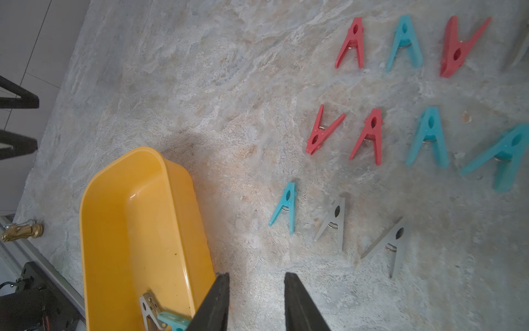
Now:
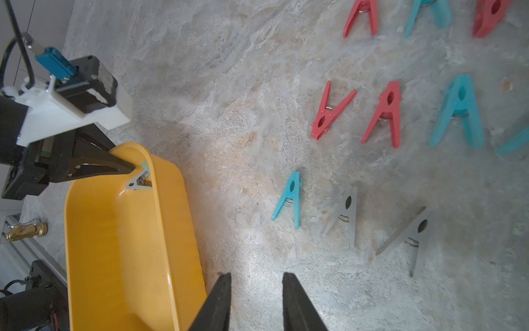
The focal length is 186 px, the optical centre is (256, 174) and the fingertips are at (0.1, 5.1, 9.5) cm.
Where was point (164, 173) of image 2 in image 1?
[177, 176]
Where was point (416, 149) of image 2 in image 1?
[395, 167]
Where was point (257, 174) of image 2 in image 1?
[256, 183]
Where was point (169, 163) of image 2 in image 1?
[181, 167]
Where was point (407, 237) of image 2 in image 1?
[386, 243]
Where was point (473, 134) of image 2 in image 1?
[441, 156]
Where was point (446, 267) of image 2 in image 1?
[420, 270]
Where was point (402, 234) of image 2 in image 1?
[382, 240]
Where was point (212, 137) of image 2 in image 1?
[215, 148]
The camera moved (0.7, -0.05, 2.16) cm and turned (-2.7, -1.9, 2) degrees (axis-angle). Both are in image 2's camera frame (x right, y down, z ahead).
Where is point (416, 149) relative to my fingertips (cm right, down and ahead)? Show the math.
In image 1: (395, 167)
Lens distortion: small
Without the rotation = (395, 167) rotated by (2.7, 1.9, -2) degrees = (405, 153)
Shift in x = 405 - 416 = -11 px
Pixels from centre = 405 - 256 = 149 px
Depth = (focal length · move right - pixels from centre · move ahead) / shift = (186 · 0.7 - 149 · 2.16) / (-11) = (130.2 - 321.84) / (-11) = -191.64 / (-11) = 17.4 cm
Right of the camera ≈ 15.0 cm
Down from the camera ≈ -2.2 cm
From the fingertips = (right, down, depth) - fingertips = (15.0, -2.2, 17.4) - (0.1, 5.1, 9.5) = (14.9, -7.3, 7.9) cm
Between the fingers? no
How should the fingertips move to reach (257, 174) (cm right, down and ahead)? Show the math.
In image 1: (256, 183)
Lens distortion: small
Without the rotation = (256, 183) rotated by (2.7, 1.9, -2) degrees = (262, 174)
Shift in x = 262 - 257 = 5 px, too small to triangulate
Depth by eye ≈ 22.4 cm
Right of the camera = (x - centre x) · depth / focal length = (257 - 256) · 22.4 / 186 = 0.1 cm
Down from the camera = (y - centre y) · depth / focal length = (174 - 174) · 22.4 / 186 = 0.0 cm
From the fingertips = (right, down, depth) - fingertips = (0.1, 0.0, 22.4) - (0.1, 5.1, 9.5) = (0.0, -5.1, 12.9) cm
Between the fingers? no
